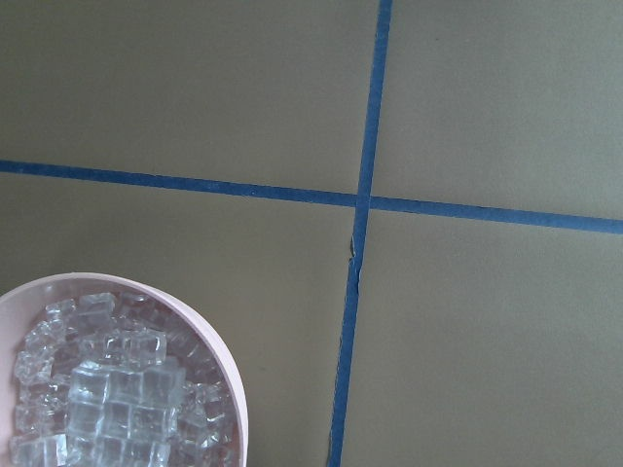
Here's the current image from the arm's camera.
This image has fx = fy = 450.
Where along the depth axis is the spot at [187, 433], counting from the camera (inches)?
about 11.8 in
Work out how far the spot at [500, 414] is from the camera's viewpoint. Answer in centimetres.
about 33.6 cm
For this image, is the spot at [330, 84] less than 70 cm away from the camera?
yes
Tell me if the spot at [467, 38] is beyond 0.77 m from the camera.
no
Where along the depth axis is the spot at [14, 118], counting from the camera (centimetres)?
about 38.6 cm
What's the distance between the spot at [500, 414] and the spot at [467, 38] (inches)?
about 11.4 in
